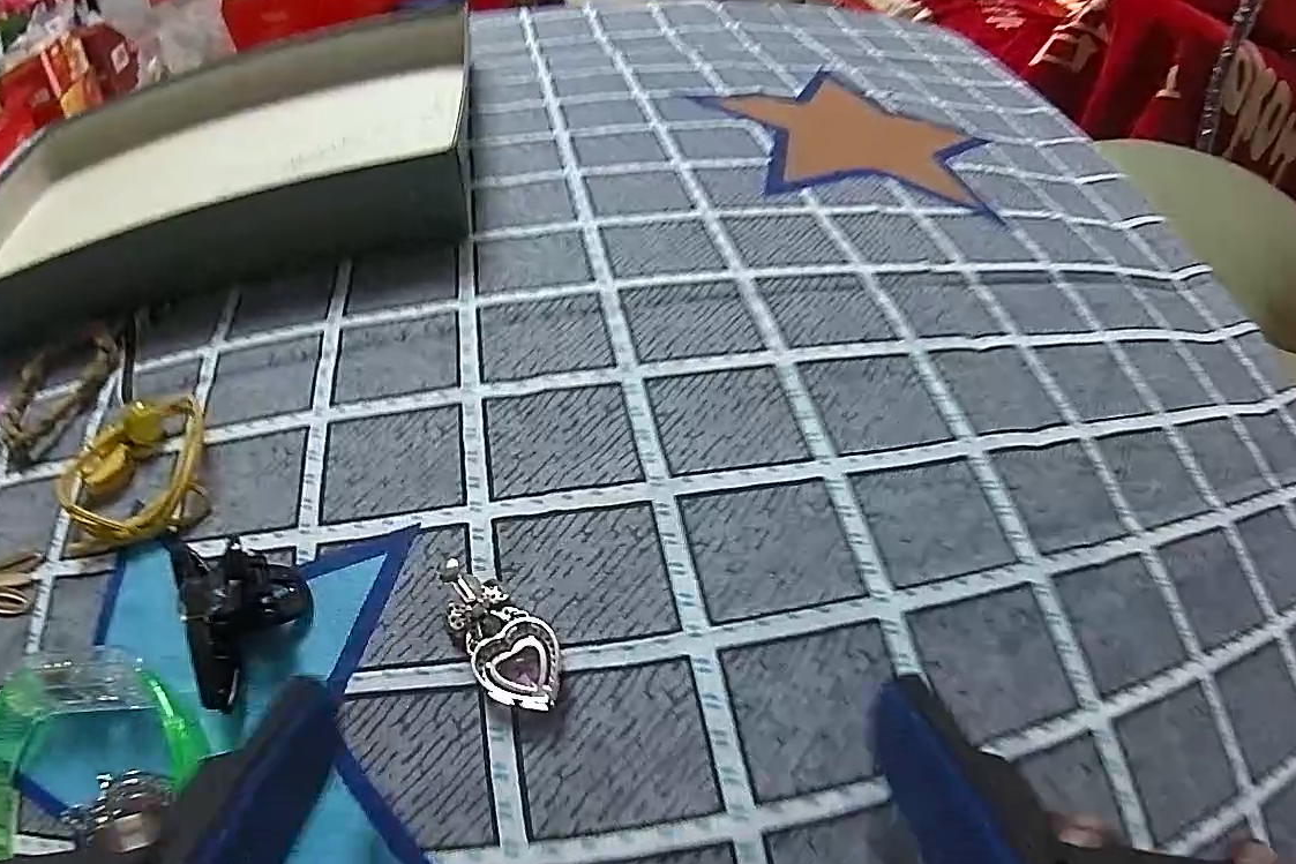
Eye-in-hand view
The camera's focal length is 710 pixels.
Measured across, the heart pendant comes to 0.7 inches.
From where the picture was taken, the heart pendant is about 5.5 inches away.
